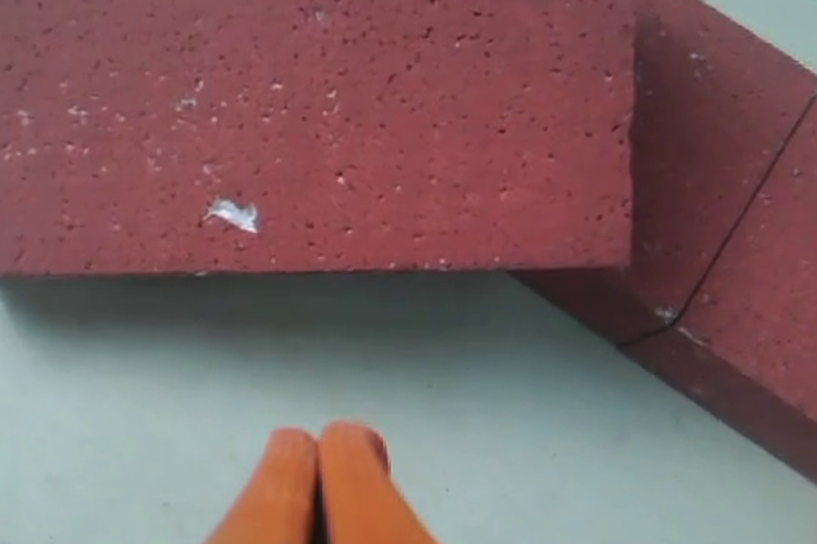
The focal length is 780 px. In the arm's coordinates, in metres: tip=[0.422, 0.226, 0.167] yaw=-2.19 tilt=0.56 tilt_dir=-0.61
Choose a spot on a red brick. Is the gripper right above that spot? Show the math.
Red brick: pixel (750, 350)
Going straight down, the gripper lands at: (316, 455)
Error right in the picture ≈ 0.147 m
Error up in the picture ≈ 0.038 m
Picture right, in the arm's axes = (cos(yaw), sin(yaw)) = (cos(-2.19), sin(-2.19)) = (-0.580, -0.814)
Picture up, in the arm's axes = (-sin(yaw), cos(yaw)) = (0.814, -0.580)
Move = error right × picture right + error up × picture up = 0.147 × (-0.580, -0.814) + 0.038 × (0.814, -0.580) = (-0.054, -0.142) m
New position = tip + move = (0.422, 0.226) + (-0.054, -0.142) = (0.368, 0.084) m
Distance to move = √((-0.054)² + (-0.142)²) = 0.152 m
Lined up (within 0.02 m)? 0.152 ≥ 0.02, so no
